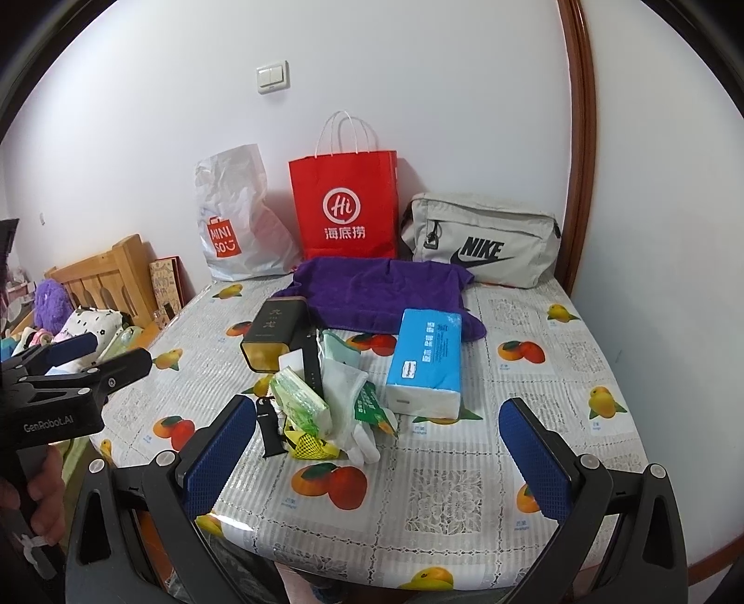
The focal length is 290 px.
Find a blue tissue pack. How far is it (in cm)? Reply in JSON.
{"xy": [422, 384], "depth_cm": 31.4}
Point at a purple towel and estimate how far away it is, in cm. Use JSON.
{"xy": [357, 294], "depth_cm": 57.6}
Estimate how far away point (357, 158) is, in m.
0.540
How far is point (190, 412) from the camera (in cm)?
34.3
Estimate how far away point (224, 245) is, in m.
0.586
